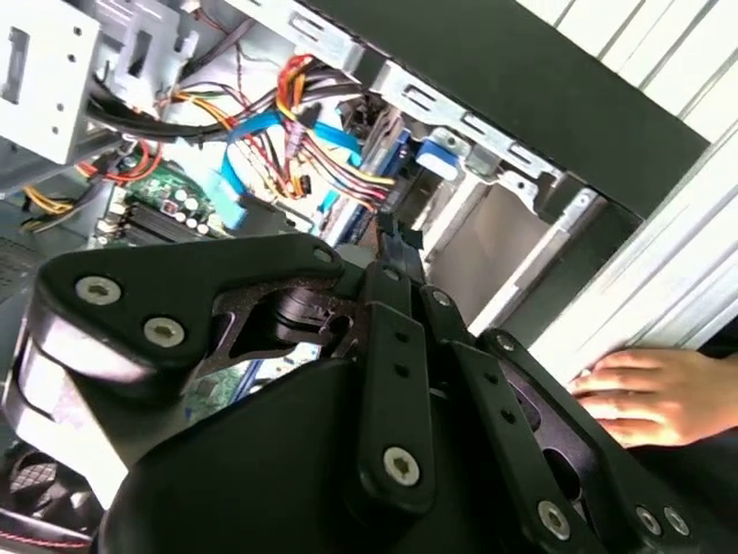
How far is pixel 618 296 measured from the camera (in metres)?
0.406

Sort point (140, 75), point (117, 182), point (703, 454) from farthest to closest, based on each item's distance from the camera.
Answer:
point (703, 454) > point (117, 182) > point (140, 75)

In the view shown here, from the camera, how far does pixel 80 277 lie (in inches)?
2.75

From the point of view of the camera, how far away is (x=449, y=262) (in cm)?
35.5

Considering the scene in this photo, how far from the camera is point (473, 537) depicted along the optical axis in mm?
67

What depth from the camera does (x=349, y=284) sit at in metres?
0.119

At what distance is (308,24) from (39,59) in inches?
4.14

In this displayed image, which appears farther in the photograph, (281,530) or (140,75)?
(140,75)

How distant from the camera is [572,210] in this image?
0.626 feet

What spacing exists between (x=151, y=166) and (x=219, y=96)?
0.071m

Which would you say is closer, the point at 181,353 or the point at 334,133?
the point at 181,353

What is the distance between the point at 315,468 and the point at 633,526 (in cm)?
5.8

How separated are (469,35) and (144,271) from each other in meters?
0.136

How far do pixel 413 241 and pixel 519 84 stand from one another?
0.231 feet

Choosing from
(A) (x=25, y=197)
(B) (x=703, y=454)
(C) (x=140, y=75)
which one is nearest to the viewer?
(C) (x=140, y=75)

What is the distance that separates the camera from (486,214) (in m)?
0.331

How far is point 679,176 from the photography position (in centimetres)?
17.6

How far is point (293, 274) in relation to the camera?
0.331 feet

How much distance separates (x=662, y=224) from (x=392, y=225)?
0.319 meters

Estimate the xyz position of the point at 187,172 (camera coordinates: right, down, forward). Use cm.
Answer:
(-14.0, -7.9, 35.2)

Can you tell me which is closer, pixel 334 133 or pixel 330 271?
pixel 330 271

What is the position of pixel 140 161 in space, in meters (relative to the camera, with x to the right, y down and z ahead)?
(-0.172, -0.086, 0.342)

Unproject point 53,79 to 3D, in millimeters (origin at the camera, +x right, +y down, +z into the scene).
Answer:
(-122, -76, 175)
